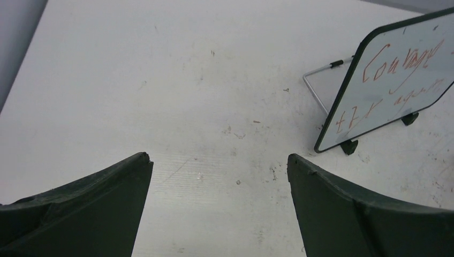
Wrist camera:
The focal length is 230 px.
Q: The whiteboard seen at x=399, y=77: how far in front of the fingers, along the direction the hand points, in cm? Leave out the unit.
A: 18.1
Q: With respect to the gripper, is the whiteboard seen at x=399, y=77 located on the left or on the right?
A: right
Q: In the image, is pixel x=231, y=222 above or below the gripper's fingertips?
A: below
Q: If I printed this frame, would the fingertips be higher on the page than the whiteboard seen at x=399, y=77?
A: no
